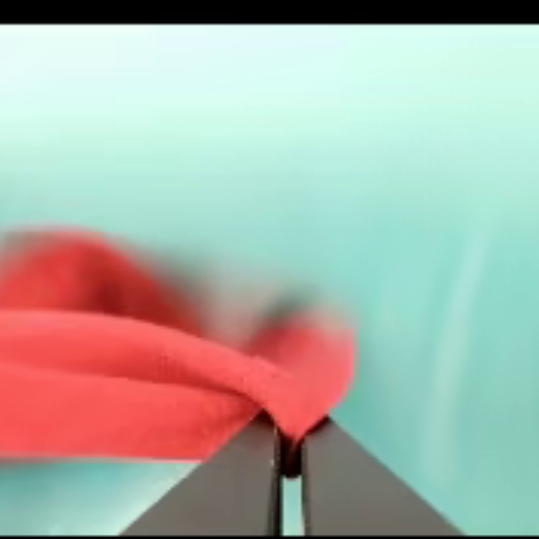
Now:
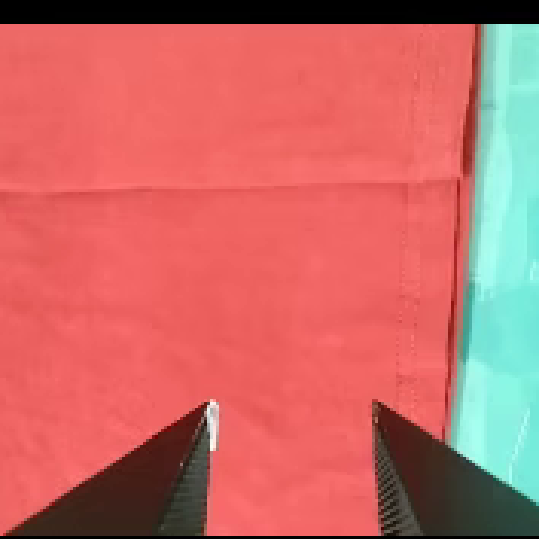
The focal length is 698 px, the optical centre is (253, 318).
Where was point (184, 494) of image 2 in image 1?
on the gripper
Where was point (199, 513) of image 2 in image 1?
on the gripper
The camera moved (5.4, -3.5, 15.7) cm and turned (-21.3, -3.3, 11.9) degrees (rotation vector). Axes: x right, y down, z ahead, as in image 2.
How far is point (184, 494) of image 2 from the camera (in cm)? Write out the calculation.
Same point in image 1: it moves with the camera, so can't triangulate
Depth ≈ 13.8 cm
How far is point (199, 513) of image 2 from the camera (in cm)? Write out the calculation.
Same point in image 1: it moves with the camera, so can't triangulate
Depth ≈ 15.4 cm
